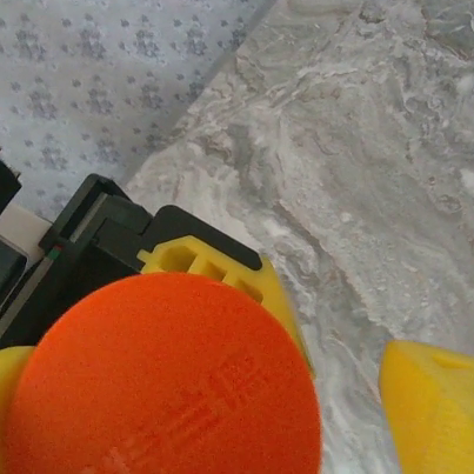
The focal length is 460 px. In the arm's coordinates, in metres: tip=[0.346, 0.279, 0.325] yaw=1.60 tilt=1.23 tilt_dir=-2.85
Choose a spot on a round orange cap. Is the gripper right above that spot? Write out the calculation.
Round orange cap: pixel (166, 381)
Going straight down, the gripper lands at: (213, 366)
Gap right in the picture: about 0.003 m
Gap up in the picture: about -0.009 m
Picture right, in the arm's axes = (cos(yaw), sin(yaw)) = (cos(1.60), sin(1.60)) = (-0.029, 1.000)
Picture up, in the arm's axes = (-sin(yaw), cos(yaw)) = (-1.000, -0.029)
Move = gap right * picture right + gap up * picture up = 0.003 * (-0.029, 1.000) + (-0.009) * (-1.000, -0.029) = (0.009, 0.003) m
New position = tip + move = (0.346, 0.279) + (0.009, 0.003) = (0.355, 0.282) m
Length of the move = sqrt(0.009^2 + 0.003^2) = 0.009 m
Lined up (within 0.02 m)? 0.009 < 0.02, so yes
